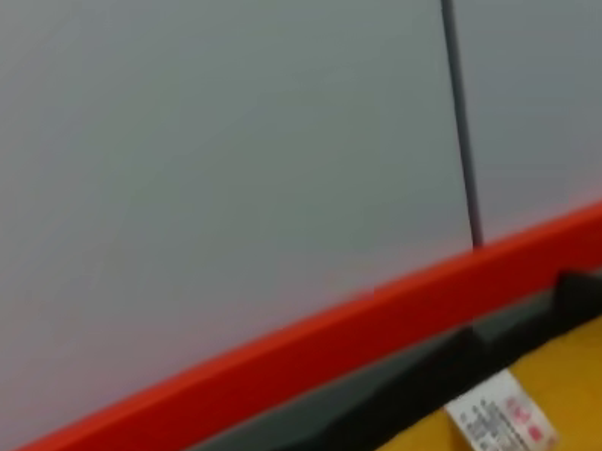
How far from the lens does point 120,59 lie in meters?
0.244

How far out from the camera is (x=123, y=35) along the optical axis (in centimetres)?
24.2

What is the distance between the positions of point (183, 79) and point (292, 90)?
3.5cm

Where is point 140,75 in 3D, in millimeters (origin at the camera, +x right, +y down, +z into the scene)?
(-44, -41, 249)

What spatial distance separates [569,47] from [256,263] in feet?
0.419

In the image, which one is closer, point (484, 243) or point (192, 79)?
point (192, 79)

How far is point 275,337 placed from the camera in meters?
0.301

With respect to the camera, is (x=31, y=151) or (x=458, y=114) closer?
(x=31, y=151)

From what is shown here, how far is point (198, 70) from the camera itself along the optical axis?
0.838ft

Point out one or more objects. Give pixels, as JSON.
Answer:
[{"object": "white tag", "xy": [500, 427]}, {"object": "red strip", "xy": [294, 362]}]

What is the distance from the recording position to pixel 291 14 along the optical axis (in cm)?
26.2

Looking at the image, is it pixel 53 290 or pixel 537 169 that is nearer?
pixel 53 290

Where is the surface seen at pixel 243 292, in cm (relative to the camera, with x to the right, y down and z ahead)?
(-1.8, 2.1, 29.2)

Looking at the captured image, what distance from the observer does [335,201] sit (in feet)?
0.965

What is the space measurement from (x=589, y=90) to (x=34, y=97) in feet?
0.624

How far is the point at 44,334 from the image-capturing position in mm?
266

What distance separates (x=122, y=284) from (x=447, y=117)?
0.117 meters

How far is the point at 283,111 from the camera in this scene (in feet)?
0.895
